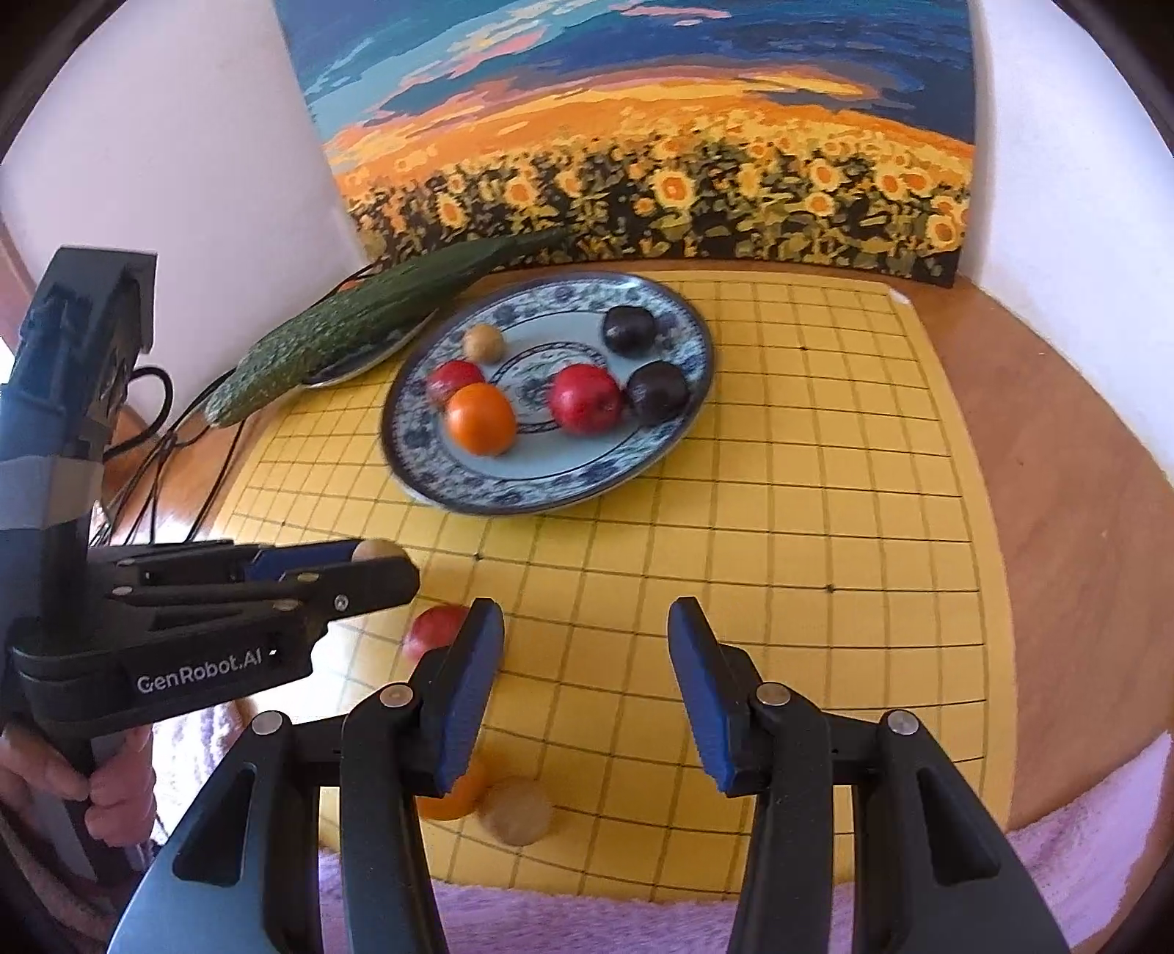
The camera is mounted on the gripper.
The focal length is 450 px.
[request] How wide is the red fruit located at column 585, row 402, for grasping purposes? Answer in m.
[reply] 0.032 m
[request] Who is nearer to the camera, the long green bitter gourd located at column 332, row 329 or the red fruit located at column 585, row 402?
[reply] the red fruit
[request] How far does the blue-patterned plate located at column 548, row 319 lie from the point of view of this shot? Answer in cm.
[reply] 26.1 cm
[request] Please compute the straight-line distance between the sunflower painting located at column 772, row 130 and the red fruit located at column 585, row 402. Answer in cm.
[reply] 22.3 cm
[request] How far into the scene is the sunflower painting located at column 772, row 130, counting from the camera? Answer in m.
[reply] 0.197 m
